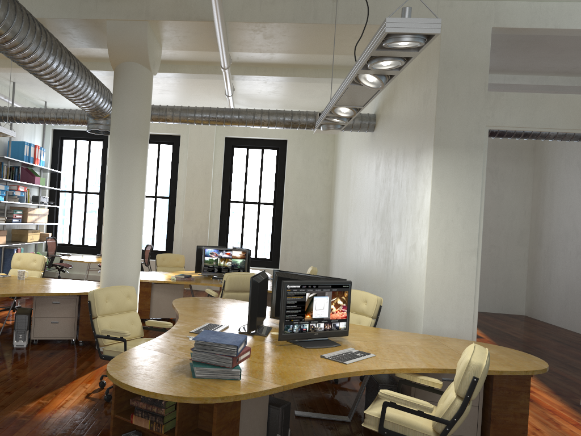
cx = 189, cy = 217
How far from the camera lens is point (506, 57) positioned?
24.3ft

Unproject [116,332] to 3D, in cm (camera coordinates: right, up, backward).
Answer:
(-68, -106, -466)

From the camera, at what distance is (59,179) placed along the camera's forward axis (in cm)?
1372

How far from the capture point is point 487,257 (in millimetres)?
12156

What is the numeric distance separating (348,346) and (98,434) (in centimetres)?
223

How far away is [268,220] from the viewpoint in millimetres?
20628

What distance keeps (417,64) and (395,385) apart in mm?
4169

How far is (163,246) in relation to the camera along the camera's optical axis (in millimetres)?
19863

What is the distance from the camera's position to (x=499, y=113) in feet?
18.5

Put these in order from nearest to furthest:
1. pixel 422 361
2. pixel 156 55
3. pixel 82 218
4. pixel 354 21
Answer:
pixel 422 361
pixel 354 21
pixel 156 55
pixel 82 218

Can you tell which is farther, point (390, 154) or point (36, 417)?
point (390, 154)

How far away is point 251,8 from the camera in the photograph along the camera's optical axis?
5.97m

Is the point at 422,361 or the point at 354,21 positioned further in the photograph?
the point at 354,21

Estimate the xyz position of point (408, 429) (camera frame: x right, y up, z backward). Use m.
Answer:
(1.45, -1.40, -3.32)

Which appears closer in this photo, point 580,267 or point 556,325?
point 580,267

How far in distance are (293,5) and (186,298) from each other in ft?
12.4

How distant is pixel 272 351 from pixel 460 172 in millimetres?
3297

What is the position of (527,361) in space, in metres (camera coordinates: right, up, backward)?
(2.88, -1.22, -4.28)

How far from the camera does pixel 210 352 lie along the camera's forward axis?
3.27m

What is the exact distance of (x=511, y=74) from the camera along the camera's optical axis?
812 centimetres

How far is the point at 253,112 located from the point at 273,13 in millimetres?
2861

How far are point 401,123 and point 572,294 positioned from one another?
21.7ft

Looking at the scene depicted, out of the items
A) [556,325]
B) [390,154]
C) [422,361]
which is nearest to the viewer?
[422,361]
